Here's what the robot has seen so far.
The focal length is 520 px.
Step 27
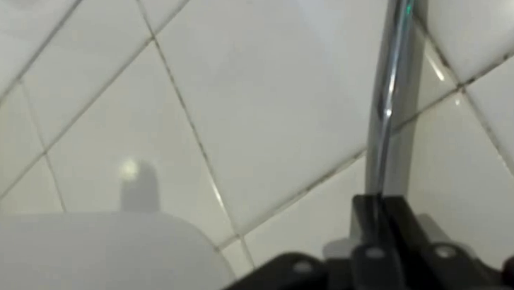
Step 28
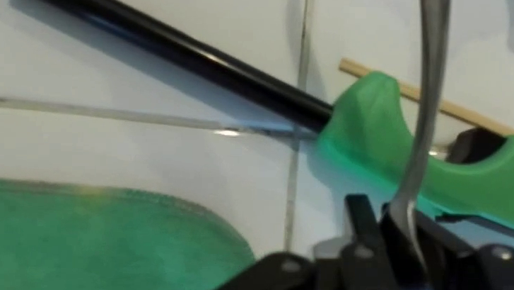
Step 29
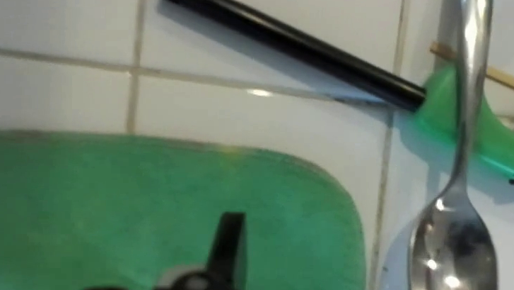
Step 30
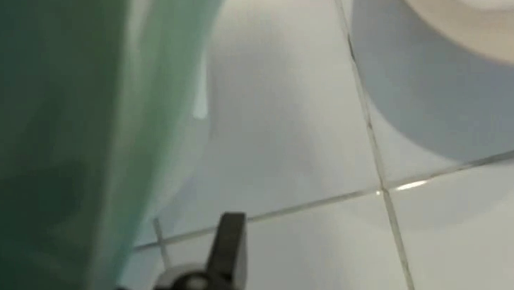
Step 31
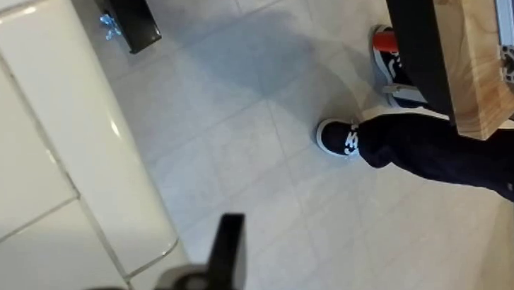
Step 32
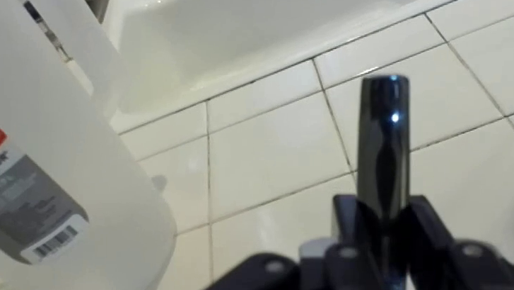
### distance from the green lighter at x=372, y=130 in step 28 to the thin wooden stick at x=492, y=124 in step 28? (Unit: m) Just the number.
0.062

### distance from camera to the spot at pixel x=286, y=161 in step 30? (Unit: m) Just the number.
0.250

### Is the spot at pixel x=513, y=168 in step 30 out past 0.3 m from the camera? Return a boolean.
false

